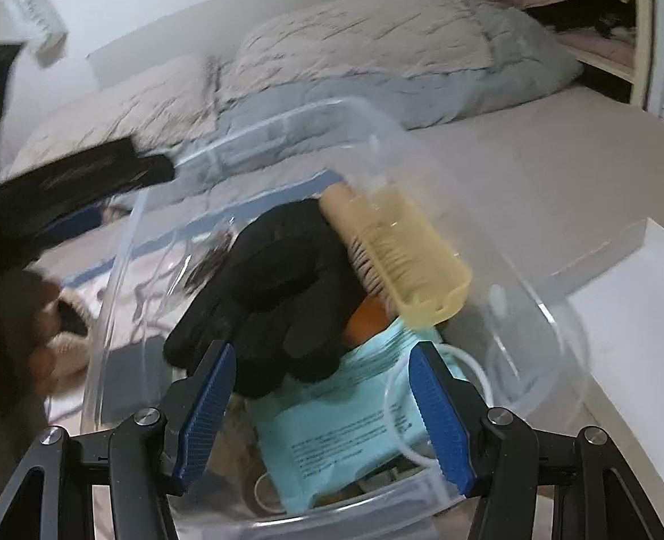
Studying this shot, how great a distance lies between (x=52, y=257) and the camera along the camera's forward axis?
0.706 metres

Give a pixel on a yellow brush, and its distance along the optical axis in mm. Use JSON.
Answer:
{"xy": [406, 259], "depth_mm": 263}

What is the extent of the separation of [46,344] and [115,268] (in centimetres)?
14.3

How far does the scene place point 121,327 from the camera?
46.5cm

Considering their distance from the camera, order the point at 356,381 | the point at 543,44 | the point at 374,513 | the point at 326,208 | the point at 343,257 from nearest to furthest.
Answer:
1. the point at 374,513
2. the point at 356,381
3. the point at 343,257
4. the point at 326,208
5. the point at 543,44

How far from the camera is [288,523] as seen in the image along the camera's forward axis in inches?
4.79

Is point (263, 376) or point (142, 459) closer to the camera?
point (142, 459)

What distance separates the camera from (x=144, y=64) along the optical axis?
898mm

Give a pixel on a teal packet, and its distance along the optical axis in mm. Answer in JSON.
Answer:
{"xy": [344, 430], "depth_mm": 202}

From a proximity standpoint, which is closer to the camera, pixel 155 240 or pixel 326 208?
pixel 326 208

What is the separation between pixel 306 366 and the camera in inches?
7.90

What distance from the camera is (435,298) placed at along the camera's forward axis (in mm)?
226

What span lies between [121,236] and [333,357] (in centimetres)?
67.8

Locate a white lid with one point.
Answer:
(662, 379)

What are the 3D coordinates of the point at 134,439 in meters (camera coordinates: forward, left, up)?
(0.067, 0.046, -0.040)

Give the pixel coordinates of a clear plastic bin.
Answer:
(542, 321)

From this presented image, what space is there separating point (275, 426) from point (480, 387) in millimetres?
139

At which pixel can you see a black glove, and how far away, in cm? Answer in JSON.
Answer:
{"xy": [275, 277], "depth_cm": 26.7}

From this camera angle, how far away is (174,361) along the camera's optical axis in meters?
0.233

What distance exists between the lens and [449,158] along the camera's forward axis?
0.620 meters

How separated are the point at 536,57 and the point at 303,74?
603 millimetres

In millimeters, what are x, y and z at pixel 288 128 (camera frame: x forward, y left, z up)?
(374, 48, 159)
